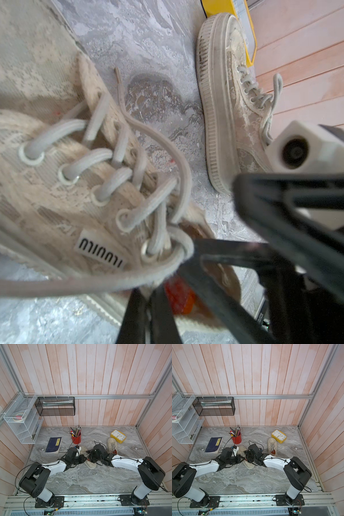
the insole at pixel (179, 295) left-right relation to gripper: right
